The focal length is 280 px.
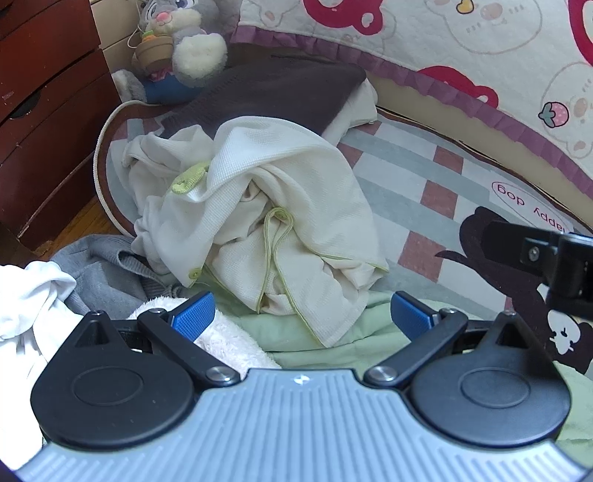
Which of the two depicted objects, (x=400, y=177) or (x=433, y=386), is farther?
(x=400, y=177)

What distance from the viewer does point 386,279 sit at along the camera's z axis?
13.13 inches

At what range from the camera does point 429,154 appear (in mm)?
493

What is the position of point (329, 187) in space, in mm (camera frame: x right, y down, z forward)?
(35, -54, 324)

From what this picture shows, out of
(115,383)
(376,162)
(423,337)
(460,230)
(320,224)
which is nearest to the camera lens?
(115,383)

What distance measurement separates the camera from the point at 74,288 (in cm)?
18.2

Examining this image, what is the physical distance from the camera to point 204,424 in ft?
0.145

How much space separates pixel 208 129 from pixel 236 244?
0.155 metres

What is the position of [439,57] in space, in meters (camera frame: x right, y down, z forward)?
(0.302, -0.377, 0.456)

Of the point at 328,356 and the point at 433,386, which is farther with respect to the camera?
the point at 328,356

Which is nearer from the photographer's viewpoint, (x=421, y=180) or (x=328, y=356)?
(x=328, y=356)

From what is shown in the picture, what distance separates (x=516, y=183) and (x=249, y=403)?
66.0cm

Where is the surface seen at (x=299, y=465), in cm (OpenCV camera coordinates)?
(0.0, 4.1, 3.6)

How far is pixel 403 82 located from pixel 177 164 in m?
0.526

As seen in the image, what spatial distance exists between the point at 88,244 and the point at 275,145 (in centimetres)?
22.0

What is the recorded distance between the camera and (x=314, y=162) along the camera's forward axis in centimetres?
30.7

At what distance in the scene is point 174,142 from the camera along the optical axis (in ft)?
0.924

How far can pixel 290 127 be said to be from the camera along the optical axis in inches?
11.41

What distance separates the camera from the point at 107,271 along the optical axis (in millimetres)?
215

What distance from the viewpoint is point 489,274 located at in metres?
0.338

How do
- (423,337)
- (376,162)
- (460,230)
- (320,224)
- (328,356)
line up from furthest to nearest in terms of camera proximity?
1. (376,162)
2. (460,230)
3. (320,224)
4. (328,356)
5. (423,337)

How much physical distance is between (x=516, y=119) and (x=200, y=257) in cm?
71.5

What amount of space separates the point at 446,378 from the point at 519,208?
0.555 m
